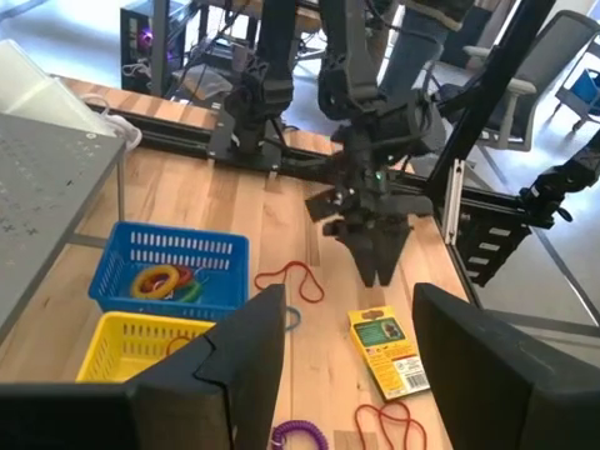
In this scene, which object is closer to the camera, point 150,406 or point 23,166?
point 150,406

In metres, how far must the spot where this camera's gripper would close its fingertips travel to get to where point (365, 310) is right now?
0.43

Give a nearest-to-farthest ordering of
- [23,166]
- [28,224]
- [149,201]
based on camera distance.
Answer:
[28,224] → [23,166] → [149,201]

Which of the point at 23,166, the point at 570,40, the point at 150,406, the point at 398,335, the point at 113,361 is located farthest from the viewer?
the point at 570,40

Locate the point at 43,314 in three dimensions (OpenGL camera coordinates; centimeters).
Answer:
(-26.4, -9.2, -42.4)

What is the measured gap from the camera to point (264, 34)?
1.909 feet

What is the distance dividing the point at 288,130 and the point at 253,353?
0.81m

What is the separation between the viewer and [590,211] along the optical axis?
3059mm

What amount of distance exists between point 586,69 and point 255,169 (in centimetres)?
448.4

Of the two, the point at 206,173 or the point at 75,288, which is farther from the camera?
the point at 206,173

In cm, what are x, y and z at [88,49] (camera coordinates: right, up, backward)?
(-141.4, 117.5, -275.9)

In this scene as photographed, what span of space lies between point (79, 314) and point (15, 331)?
56 millimetres

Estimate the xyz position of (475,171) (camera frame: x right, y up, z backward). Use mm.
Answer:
(1286, 389, -2904)

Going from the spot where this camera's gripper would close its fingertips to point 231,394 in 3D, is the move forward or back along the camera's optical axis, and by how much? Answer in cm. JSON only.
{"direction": "back", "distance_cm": 5.0}

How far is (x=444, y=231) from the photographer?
0.71 metres

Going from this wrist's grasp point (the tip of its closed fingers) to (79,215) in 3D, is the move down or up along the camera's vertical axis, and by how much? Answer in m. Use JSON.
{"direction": "up", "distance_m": 0.028}

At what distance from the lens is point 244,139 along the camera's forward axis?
27.17 inches

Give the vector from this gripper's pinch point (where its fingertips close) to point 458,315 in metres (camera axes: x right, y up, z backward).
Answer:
(0.018, 0.001, 0.027)

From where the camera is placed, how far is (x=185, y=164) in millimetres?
688

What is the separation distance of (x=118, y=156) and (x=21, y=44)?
2.88 meters

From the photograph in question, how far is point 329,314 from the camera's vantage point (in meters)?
0.52

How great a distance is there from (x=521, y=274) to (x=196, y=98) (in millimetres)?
2059

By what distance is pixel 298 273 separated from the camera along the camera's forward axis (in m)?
0.56

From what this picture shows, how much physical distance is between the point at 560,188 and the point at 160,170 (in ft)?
2.42

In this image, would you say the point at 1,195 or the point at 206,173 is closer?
the point at 1,195

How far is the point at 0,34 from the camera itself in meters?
2.62

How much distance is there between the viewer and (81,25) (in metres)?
3.04
